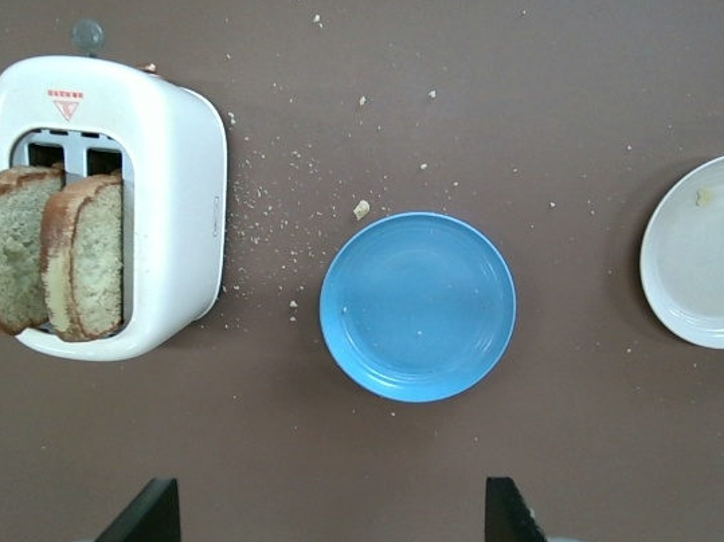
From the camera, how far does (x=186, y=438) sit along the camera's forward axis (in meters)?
0.579

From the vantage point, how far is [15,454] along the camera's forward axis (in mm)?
587

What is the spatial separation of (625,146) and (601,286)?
14.1 cm

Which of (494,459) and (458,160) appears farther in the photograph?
(494,459)

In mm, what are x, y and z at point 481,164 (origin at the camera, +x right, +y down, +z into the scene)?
(119, -106, 521)

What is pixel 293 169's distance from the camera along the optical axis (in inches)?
20.69

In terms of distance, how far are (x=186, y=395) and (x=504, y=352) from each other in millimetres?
351

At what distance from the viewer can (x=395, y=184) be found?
52.6cm

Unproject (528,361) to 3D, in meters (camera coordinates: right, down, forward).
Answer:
(0.180, 0.098, 0.555)

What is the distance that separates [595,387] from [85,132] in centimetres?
53.7

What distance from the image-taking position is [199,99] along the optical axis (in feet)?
1.587

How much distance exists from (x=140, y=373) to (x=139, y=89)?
0.324m

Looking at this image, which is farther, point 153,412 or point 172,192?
point 153,412

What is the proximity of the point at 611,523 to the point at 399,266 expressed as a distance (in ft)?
1.299

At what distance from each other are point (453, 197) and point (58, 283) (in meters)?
0.358

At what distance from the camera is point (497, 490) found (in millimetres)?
142

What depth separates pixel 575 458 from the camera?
574 mm

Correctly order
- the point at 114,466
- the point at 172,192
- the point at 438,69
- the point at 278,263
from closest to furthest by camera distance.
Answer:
1. the point at 172,192
2. the point at 438,69
3. the point at 278,263
4. the point at 114,466

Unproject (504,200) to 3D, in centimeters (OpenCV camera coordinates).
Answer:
(14.4, -7.1, 52.6)

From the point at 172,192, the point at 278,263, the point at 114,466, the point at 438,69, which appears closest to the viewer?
the point at 172,192

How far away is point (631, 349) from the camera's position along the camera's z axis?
550 mm

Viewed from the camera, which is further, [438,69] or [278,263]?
[278,263]

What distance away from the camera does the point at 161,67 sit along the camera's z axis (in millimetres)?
511
